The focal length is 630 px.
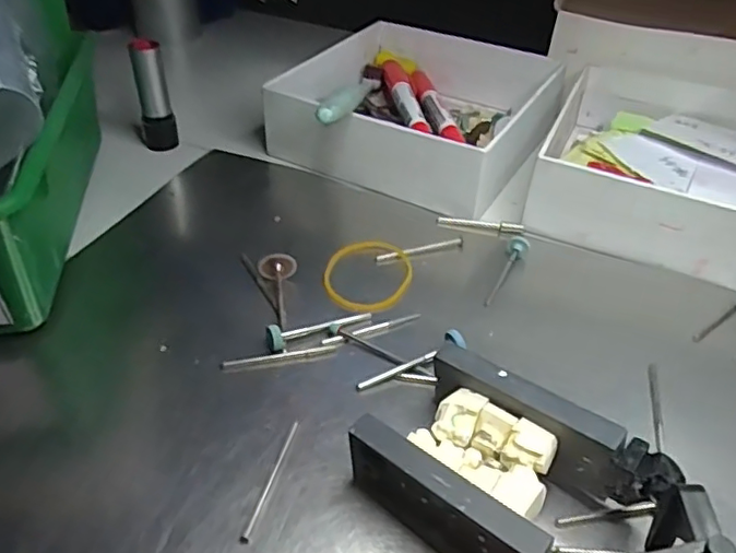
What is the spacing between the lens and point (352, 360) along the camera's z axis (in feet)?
0.803

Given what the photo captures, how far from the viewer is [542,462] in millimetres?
186

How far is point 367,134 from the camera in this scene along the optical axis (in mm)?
322

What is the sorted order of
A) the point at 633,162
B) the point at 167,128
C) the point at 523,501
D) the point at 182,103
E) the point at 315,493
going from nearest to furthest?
the point at 523,501, the point at 315,493, the point at 633,162, the point at 167,128, the point at 182,103

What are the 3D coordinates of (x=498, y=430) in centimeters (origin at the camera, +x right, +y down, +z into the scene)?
(4.1, 4.8, 19.7)

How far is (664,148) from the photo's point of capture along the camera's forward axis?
33.7 cm

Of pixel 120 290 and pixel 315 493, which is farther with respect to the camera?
pixel 120 290

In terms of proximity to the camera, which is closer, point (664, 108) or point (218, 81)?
point (664, 108)

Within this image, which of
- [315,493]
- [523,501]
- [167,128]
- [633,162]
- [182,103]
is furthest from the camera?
[182,103]

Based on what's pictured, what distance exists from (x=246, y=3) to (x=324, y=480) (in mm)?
462

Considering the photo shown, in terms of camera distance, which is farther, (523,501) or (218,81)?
(218,81)

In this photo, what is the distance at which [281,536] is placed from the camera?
0.620 feet

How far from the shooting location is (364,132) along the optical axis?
323 millimetres

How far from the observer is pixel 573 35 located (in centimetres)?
38.8

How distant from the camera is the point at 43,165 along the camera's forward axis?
0.233 meters

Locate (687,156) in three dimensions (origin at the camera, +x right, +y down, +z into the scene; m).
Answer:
(0.168, -0.063, 0.332)

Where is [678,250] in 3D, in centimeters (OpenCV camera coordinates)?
(14.1, -1.2, 28.8)

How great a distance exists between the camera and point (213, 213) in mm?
343

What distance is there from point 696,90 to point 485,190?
0.158 m

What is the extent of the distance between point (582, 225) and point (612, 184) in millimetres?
24

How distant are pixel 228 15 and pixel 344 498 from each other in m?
0.454

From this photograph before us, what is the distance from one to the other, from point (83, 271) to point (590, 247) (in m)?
0.235

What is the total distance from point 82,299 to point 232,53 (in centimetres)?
33.8
